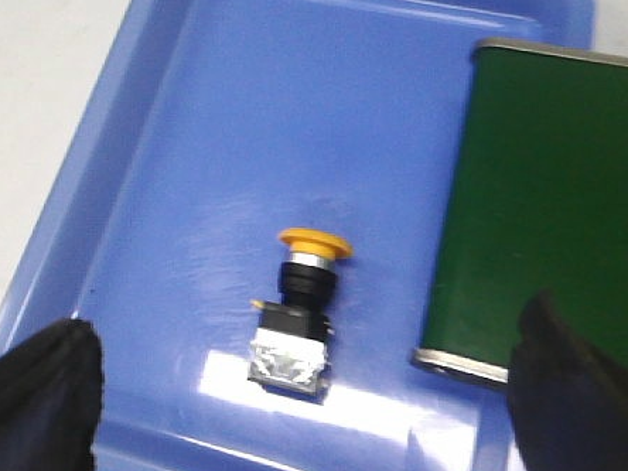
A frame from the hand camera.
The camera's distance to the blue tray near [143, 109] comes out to 41.5 cm.
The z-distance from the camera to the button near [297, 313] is 33.5 cm.
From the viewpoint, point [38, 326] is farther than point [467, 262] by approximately 6.2 cm.
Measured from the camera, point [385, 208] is 38.2 cm away.
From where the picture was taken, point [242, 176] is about 39.9 cm away.
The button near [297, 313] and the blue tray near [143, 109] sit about 16.8 cm from each other.
